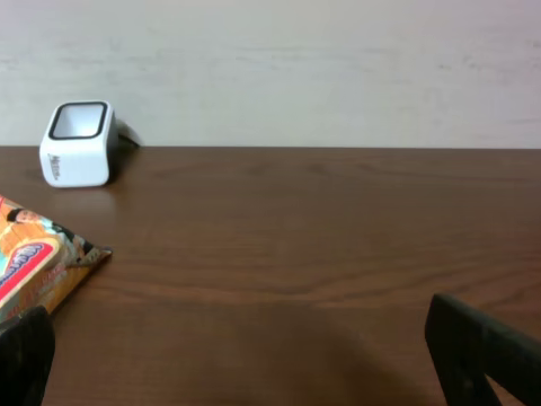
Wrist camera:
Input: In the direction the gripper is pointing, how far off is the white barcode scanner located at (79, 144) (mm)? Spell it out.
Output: Three hundred eighty millimetres.
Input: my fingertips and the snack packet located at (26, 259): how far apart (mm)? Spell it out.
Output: Two hundred fifty-three millimetres.
